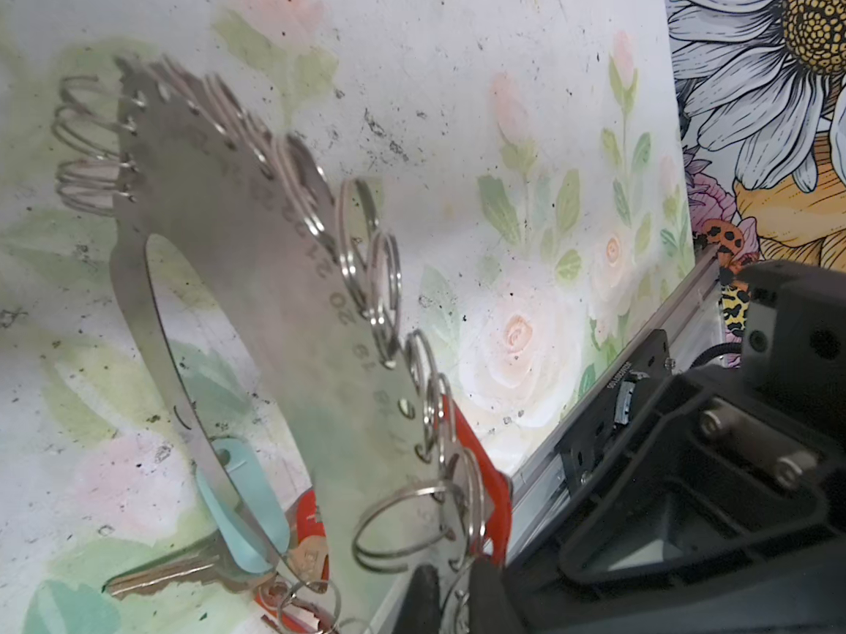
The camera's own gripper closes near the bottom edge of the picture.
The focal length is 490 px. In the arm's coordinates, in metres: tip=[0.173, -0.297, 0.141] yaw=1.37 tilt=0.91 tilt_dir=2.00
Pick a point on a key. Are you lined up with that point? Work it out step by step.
Key: pixel (204, 562)
Where the gripper would land if it went straight down: (202, 466)
Error right in the picture ≈ 0.002 m
Error up in the picture ≈ -0.035 m
Picture right, in the arm's axes = (cos(yaw), sin(yaw)) = (cos(1.37), sin(1.37)) = (0.199, 0.980)
Picture up, in the arm's axes = (-sin(yaw), cos(yaw)) = (-0.980, 0.199)
Move = error right × picture right + error up × picture up = 0.002 × (0.199, 0.980) + (-0.035) × (-0.980, 0.199) = (0.035, -0.005) m
Target = tip + move = (0.173, -0.297) + (0.035, -0.005) = (0.208, -0.302) m
Length of the move = √(0.035² + (-0.005)²) = 0.035 m
Lined up (within 0.02 m)? 0.035 ≥ 0.02, so no
